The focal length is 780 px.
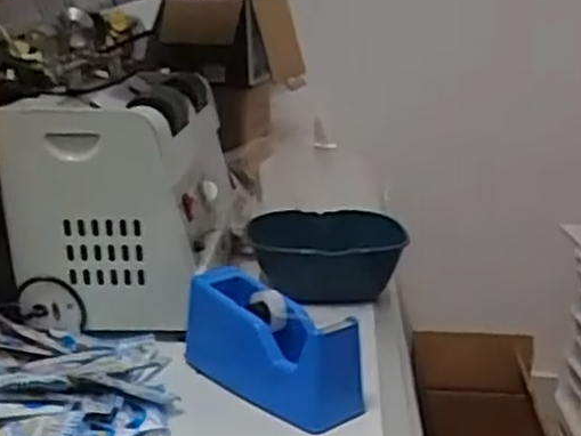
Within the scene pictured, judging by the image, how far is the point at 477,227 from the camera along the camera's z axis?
1.82 m

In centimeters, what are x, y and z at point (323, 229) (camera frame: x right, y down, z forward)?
(4.9, 2.1, 114.9)

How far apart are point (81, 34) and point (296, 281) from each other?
0.41 metres

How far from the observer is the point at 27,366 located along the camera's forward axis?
0.75 meters

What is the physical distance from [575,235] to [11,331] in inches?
46.17

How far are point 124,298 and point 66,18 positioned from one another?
355 millimetres

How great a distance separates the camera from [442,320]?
1.92 metres

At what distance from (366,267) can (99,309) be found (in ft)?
1.22

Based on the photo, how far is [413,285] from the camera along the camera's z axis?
1839 millimetres

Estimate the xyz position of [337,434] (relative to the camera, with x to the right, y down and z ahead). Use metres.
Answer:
(0.042, 0.196, 0.684)

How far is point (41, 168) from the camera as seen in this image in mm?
835

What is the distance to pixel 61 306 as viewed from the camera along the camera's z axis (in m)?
0.87

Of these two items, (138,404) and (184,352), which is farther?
(184,352)

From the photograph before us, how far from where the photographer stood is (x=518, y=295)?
1943 millimetres

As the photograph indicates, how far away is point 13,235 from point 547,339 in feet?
5.01

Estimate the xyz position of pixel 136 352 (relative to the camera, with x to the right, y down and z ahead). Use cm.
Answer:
(-16.4, 14.4, 81.6)

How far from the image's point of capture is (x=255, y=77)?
1550 mm

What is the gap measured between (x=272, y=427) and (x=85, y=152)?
35.9 centimetres

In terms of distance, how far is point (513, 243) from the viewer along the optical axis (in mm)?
1864
